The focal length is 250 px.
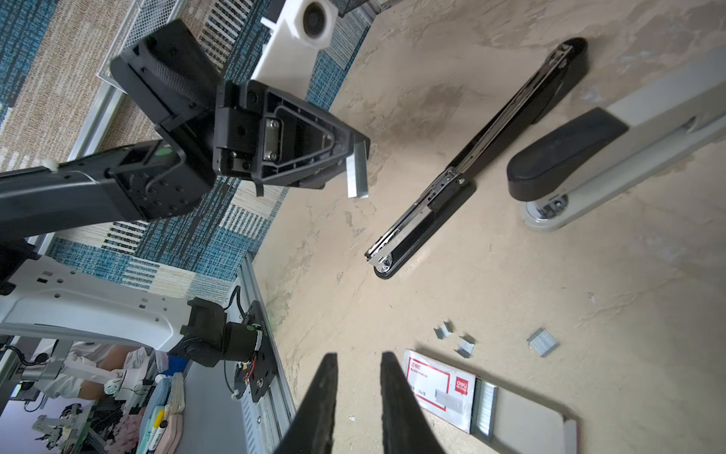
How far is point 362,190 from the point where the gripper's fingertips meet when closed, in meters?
0.111

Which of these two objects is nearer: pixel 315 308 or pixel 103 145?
pixel 315 308

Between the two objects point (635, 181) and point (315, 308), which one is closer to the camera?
point (635, 181)

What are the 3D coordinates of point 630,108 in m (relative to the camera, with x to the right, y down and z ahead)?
(0.165, -0.065, 0.154)

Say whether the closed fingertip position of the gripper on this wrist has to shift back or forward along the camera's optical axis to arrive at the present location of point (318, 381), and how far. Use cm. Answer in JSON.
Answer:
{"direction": "back", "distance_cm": 1.8}

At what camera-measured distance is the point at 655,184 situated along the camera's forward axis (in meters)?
0.173

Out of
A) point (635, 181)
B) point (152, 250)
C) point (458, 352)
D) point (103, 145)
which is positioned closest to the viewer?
point (635, 181)

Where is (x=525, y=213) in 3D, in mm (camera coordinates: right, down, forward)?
(145, -8, 223)

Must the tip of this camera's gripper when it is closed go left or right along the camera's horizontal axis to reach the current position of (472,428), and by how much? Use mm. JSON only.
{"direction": "right", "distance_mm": 88}

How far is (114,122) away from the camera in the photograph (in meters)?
0.542

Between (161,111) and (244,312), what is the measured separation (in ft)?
1.656

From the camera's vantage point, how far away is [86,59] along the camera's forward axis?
49.4 cm

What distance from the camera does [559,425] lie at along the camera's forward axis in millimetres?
167

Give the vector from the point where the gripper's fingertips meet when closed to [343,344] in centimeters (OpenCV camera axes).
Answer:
(-1.9, 10.0, 24.6)

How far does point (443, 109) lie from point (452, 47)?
4.25 inches

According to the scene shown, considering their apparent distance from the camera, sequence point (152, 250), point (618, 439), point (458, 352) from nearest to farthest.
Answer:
point (618, 439), point (458, 352), point (152, 250)

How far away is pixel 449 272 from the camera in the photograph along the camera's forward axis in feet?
0.865

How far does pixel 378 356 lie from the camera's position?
291mm

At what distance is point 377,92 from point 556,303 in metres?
0.451

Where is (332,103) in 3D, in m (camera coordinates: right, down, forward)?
(-0.071, -0.298, 0.676)

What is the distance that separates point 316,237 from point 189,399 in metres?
0.594

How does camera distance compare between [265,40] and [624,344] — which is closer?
[624,344]

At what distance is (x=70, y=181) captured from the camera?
232mm

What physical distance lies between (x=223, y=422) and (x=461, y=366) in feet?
1.696

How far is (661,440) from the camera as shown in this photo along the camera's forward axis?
138mm

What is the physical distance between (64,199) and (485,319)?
39.8cm

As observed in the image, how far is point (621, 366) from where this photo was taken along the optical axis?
157 mm
